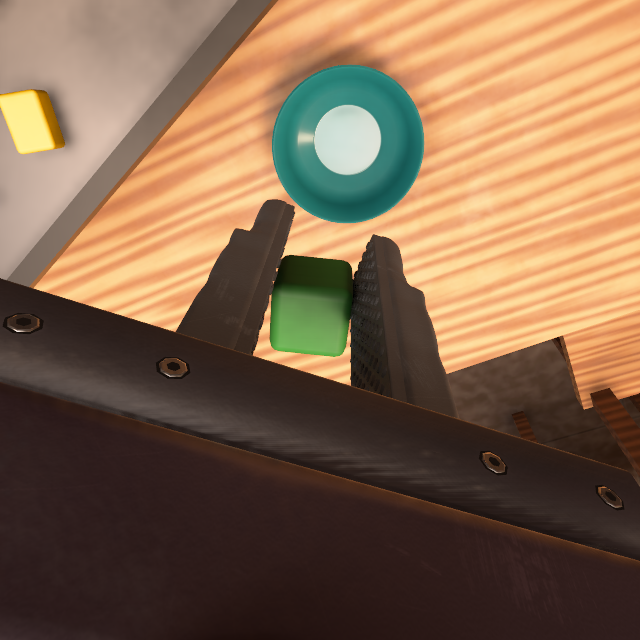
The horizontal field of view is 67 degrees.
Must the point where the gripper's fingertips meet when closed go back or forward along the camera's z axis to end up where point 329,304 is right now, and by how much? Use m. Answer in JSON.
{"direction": "back", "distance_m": 0.021}

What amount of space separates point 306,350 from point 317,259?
0.035 m

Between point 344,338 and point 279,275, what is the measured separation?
32 mm

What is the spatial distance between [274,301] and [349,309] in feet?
0.084

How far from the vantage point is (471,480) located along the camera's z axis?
7.0cm

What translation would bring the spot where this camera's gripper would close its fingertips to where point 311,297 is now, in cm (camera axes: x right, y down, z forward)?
(-0.4, 2.0, -2.2)

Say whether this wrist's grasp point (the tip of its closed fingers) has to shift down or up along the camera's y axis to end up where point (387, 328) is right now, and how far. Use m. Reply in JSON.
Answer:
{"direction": "down", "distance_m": 0.030}

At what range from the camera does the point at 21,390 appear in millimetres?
56

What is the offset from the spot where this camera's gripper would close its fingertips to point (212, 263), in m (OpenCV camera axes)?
(-0.134, -0.042, 0.409)

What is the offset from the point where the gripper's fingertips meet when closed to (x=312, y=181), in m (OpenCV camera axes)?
(-0.010, -0.121, 0.334)

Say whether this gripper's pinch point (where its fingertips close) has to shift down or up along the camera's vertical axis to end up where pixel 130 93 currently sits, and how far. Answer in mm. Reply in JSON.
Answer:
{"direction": "up", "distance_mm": 165}

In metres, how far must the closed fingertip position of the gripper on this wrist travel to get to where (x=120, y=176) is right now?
0.306

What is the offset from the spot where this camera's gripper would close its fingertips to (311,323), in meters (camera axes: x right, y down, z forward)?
(-0.004, 0.029, -0.017)

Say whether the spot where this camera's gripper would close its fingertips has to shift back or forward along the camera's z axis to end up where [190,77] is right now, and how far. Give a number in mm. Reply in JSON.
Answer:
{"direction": "forward", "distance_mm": 207}

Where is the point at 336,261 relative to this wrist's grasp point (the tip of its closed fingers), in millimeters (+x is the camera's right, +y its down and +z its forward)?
(5, 5, -2)

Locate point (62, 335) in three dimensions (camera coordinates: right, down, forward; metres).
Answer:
(-0.035, 0.002, 0.066)

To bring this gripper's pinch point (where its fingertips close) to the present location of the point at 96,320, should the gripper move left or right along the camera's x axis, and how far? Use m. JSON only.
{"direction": "left", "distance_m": 0.034}

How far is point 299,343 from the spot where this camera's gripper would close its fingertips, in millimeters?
39

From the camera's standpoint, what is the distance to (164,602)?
0.139 feet

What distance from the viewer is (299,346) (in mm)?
172
